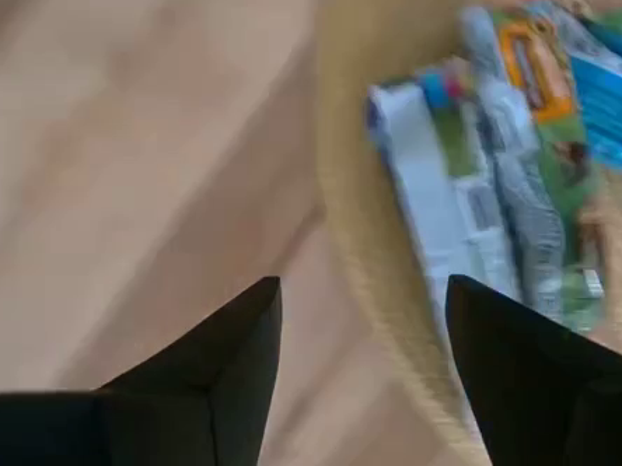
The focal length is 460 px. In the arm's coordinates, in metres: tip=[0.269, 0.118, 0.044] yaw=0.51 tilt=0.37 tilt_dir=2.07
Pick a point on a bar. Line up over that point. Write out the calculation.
Bar: at (440, 172)
Where the gripper would land: (348, 270)
Gap right in the picture ~ 0.026 m
Gap up in the picture ~ 0.032 m
Picture right, in the arm's axes = (cos(yaw), sin(yaw)) = (cos(0.51), sin(0.51)) = (0.873, 0.488)
Picture up, in the arm's axes = (-sin(yaw), cos(yaw)) = (-0.488, 0.873)
Move = gap right * picture right + gap up * picture up = 0.026 * (0.873, 0.488) + 0.032 * (-0.488, 0.873) = (0.007, 0.041) m
Goal = tip + move = (0.269, 0.118) + (0.007, 0.041) = (0.276, 0.159) m
Distance to move = sqrt(0.007**2 + 0.041**2) = 0.042 m
Lined up before moving (within 0.02 m)? 0.042 >= 0.02, so no
